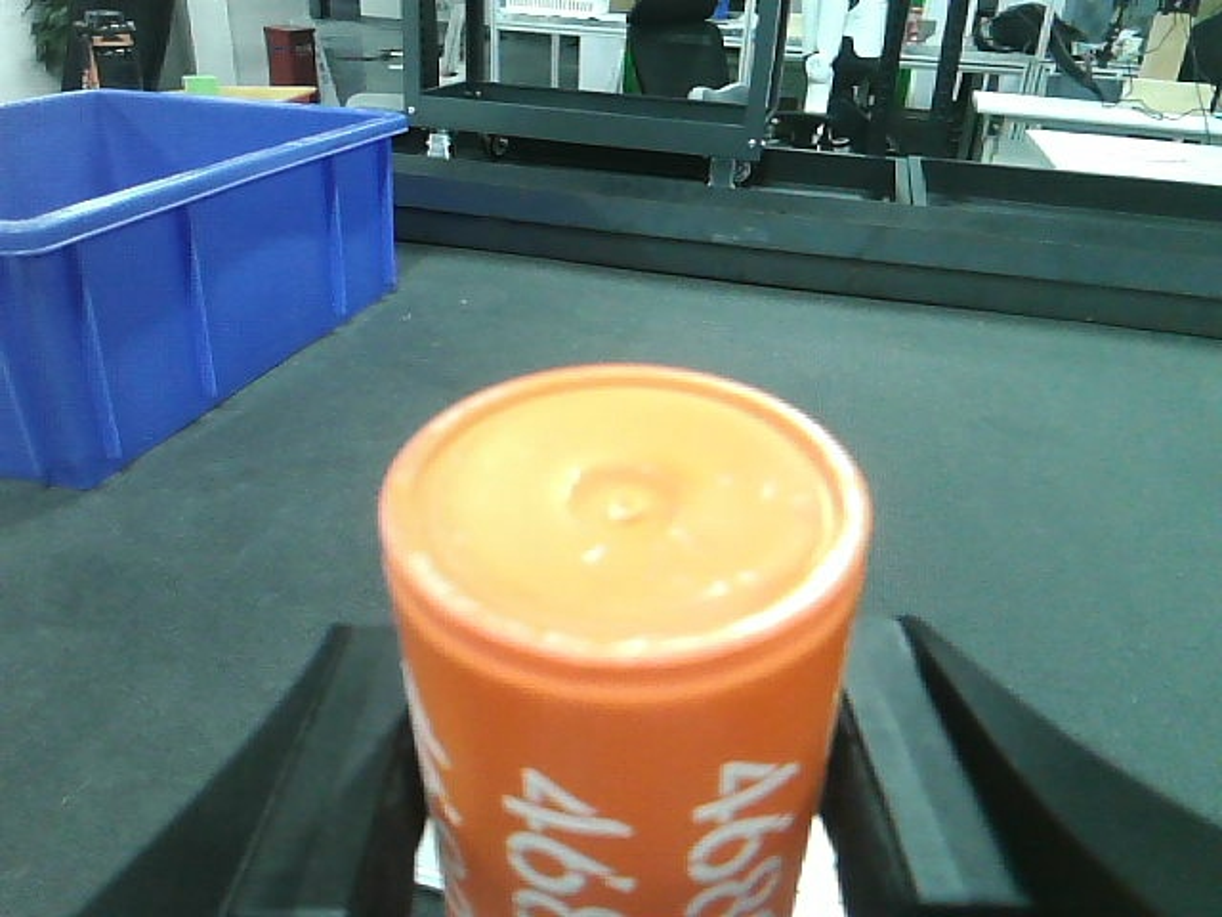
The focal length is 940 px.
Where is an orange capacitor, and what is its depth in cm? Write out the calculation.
Location: (619, 612)
Edge pixels: (400, 639), (848, 639)
Size in the image = 848 - 400 = 448 px
True size: about 3.8 cm
Distance = focal length * true size / size in the image = 940 * 3.8 / 448 = 8.0 cm
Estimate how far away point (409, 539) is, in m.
0.079
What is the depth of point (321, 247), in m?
0.800
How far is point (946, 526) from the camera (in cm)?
60.3
